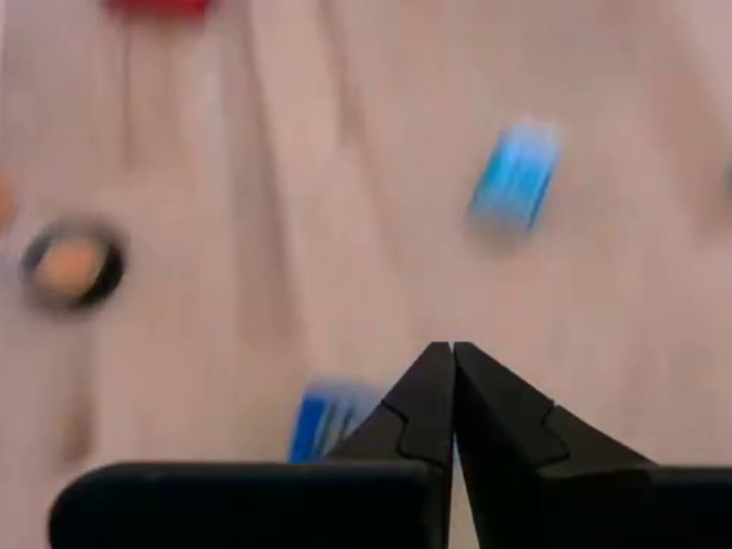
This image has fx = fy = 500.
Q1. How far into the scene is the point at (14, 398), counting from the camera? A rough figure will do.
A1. The point at (14, 398) lies at roughly 22 centimetres from the camera.

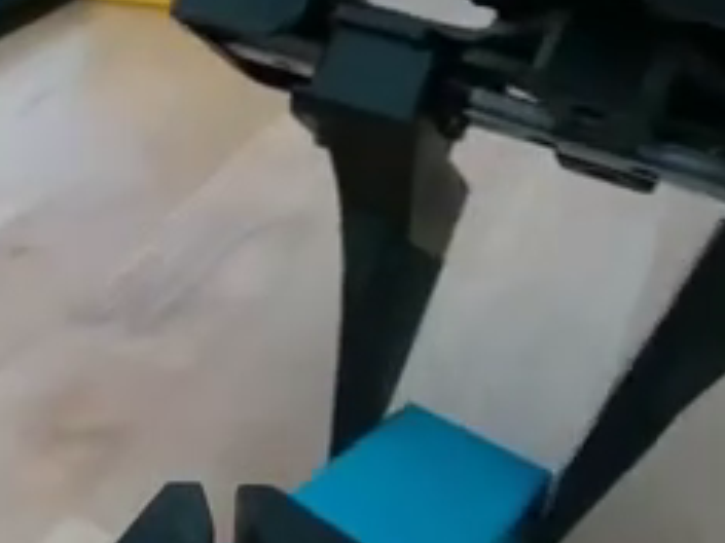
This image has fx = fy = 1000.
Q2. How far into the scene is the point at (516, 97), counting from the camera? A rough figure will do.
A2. The point at (516, 97) lies at roughly 21 centimetres from the camera.

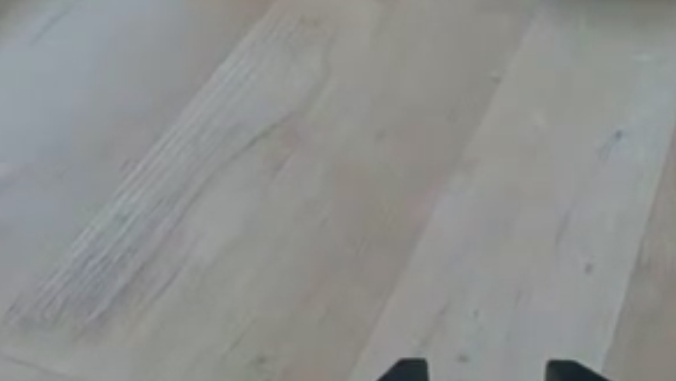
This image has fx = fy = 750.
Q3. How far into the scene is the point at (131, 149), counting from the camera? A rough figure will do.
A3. The point at (131, 149) lies at roughly 23 centimetres from the camera.

